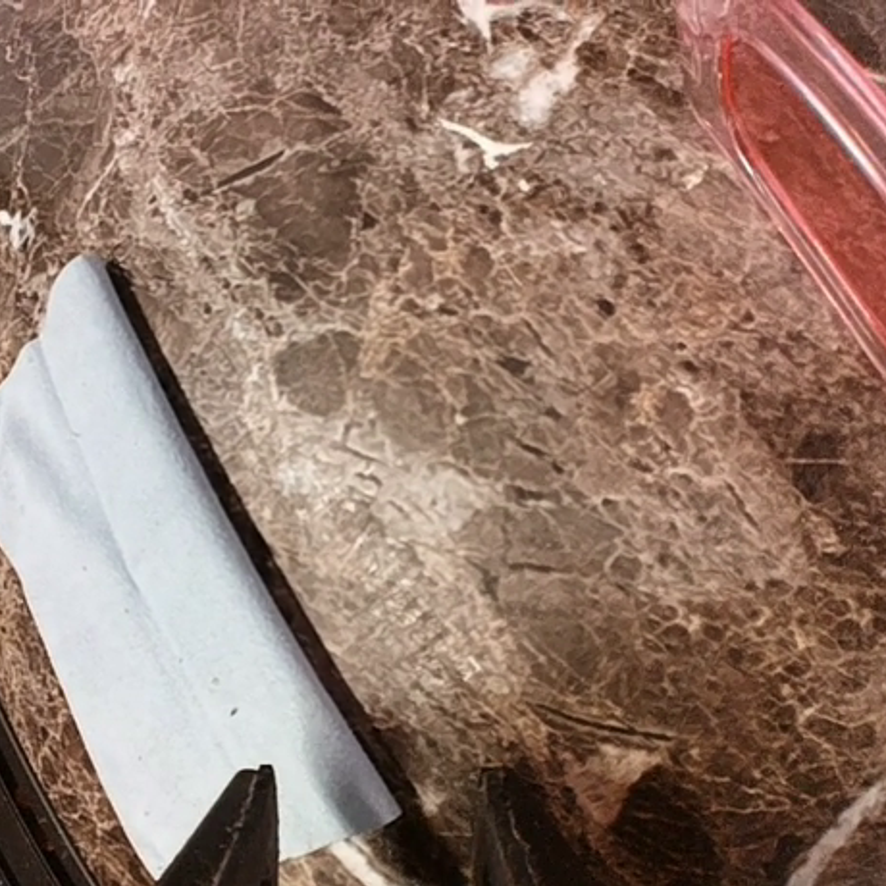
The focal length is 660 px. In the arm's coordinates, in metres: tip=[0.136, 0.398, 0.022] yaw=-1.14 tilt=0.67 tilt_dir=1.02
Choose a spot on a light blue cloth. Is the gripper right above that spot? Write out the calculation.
Light blue cloth: pixel (187, 678)
Where the gripper would land: (404, 773)
Offset right in the picture ≈ -0.045 m
Offset up in the picture ≈ 0.013 m
Picture right, in the arm's axes = (cos(yaw), sin(yaw)) = (cos(-1.14), sin(-1.14)) = (0.418, -0.909)
Picture up, in the arm's axes = (-sin(yaw), cos(yaw)) = (0.909, 0.418)
Move = offset right × picture right + offset up × picture up = -0.045 × (0.418, -0.909) + 0.013 × (0.909, 0.418) = (-0.007, 0.046) m
New position = tip + move = (0.136, 0.398) + (-0.007, 0.046) = (0.129, 0.444) m
Length of the move = √((-0.007)² + 0.046²) = 0.047 m
Lined up (within 0.02 m)? 0.047 ≥ 0.02, so no
